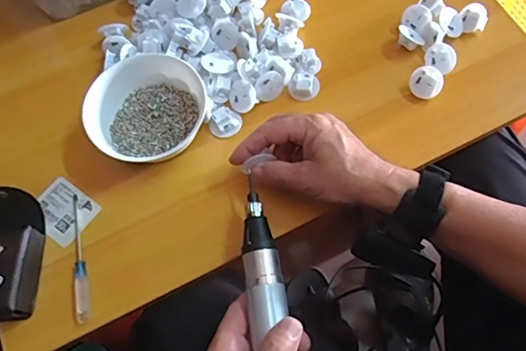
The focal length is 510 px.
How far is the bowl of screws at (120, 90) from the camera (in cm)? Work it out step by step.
Endpoints: (81, 108), (209, 108)
Real size ≈ 12.9 cm
Size in the image = 209 - 81 = 128 px
Distance = focal length × real size / size in the image = 510 × 12.9 / 128 = 51.4 cm
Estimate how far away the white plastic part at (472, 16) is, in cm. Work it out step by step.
Endpoints: (474, 2), (474, 33)
Real size ≈ 3.5 cm
Size in the image = 33 - 2 = 31 px
Distance = focal length × real size / size in the image = 510 × 3.5 / 31 = 57.6 cm
